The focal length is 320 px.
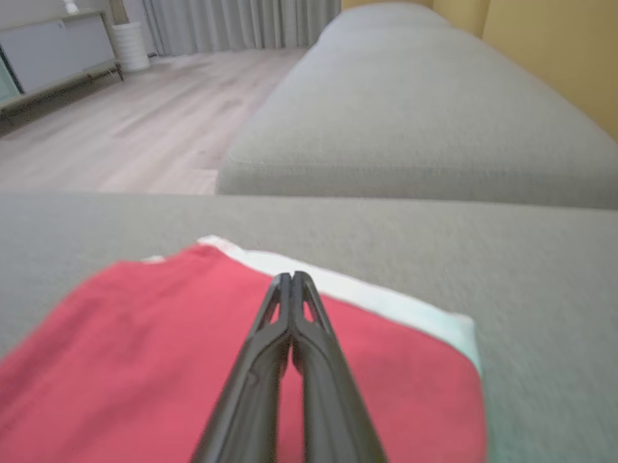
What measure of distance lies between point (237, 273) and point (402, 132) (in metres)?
0.354

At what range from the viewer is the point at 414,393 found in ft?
0.350

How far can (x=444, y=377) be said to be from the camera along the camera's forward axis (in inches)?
4.36

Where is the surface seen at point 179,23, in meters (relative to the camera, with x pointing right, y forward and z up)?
(-1.289, 3.192, 2.066)

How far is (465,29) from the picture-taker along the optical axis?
1315mm

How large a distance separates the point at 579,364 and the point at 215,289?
0.550ft

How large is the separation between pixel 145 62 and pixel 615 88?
10.698 ft

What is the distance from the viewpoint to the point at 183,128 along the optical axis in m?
1.561

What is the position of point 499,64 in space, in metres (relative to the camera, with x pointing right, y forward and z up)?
(0.382, 0.681, 0.336)

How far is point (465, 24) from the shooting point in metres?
1.320

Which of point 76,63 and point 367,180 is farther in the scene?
point 76,63

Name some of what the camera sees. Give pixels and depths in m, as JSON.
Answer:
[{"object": "folded garment", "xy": [132, 360], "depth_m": 0.111}]

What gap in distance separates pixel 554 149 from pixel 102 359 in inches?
19.84

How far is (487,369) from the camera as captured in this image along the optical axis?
14.0cm

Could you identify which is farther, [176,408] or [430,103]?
[430,103]

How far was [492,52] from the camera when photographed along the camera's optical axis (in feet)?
2.584

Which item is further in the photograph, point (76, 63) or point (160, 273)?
point (76, 63)

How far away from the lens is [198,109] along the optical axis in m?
1.786
